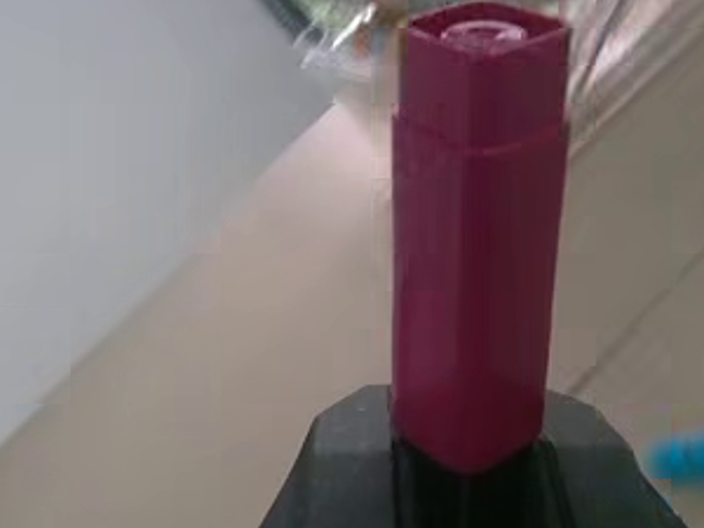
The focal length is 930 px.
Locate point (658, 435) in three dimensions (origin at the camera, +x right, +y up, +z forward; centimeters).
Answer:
(8.9, -4.9, 26.3)

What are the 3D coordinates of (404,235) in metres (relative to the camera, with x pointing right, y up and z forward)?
(0.004, 0.002, 0.072)

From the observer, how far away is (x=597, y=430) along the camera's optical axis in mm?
80

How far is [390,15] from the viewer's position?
16.38 inches

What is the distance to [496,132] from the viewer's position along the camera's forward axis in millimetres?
66

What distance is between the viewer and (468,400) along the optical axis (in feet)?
0.234

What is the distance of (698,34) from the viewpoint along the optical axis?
1.338 ft

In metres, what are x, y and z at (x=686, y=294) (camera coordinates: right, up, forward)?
(0.108, -0.010, 0.299)

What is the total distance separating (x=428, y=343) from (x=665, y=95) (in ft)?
1.164

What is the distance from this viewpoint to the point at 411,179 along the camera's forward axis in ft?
0.229

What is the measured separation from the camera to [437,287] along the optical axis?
70 mm

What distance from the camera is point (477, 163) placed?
0.067m

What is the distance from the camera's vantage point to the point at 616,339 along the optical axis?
30.6 centimetres

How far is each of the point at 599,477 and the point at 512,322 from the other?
0.015m
